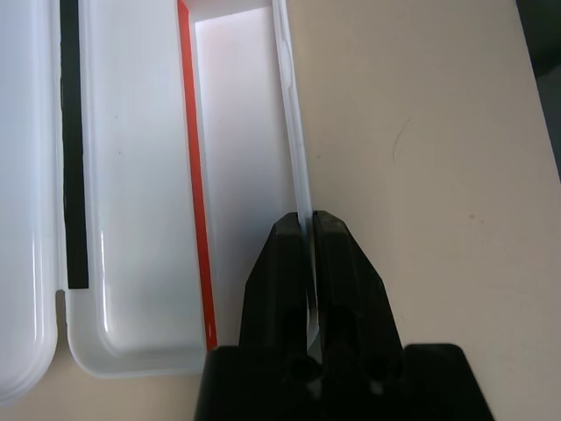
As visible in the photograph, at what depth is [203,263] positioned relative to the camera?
0.12m

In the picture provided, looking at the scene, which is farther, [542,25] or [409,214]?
[542,25]

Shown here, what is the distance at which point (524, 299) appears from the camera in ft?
0.38

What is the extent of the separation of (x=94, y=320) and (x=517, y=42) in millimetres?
187

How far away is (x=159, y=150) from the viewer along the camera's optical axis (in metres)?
0.13

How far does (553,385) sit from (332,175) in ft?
0.33

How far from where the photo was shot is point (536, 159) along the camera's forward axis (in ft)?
0.41

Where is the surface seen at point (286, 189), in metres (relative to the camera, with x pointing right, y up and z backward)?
(0.002, 0.009, -0.127)

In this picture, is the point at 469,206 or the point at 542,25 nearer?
the point at 469,206

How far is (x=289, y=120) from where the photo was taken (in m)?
0.13

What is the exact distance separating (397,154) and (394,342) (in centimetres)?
7.8

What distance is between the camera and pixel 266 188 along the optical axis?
0.13 metres

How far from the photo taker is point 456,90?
0.13 meters

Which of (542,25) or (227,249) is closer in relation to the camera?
(227,249)

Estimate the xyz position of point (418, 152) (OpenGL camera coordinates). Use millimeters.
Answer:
(52, 22, -129)

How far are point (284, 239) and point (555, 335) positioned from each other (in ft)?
0.32

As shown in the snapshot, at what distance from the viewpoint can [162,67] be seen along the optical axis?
13.7 cm

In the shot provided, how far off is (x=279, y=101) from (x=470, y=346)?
111 millimetres

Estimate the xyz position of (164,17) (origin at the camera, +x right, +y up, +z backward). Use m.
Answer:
(-0.047, 0.080, -0.140)

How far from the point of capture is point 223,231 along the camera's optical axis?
4.98 inches

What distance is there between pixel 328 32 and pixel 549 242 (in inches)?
4.47
